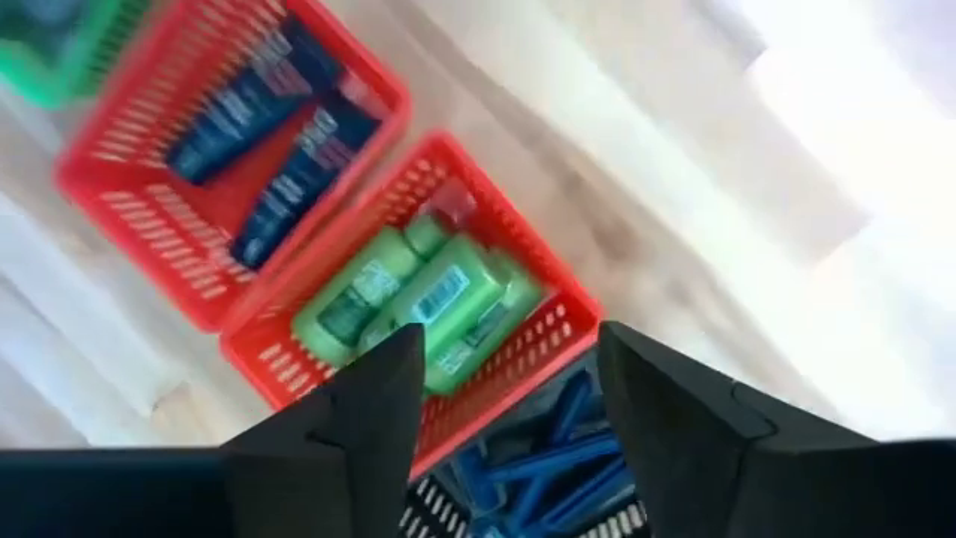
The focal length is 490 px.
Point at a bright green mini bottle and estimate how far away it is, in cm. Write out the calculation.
Position in the image: (456, 286)
Endpoints: (407, 286), (459, 336)
Size in the image = sqrt((459 - 407)**2 + (336 - 286)**2) = 72 px
True size ~ 3.5 cm
Depth = focal length * true size / size in the image = 490 * 3.5 / 72 = 23.8 cm
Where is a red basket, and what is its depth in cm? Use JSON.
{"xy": [171, 221], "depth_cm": 26.7}
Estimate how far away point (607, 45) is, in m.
0.245
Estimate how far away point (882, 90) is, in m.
0.230
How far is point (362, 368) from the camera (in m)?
0.081
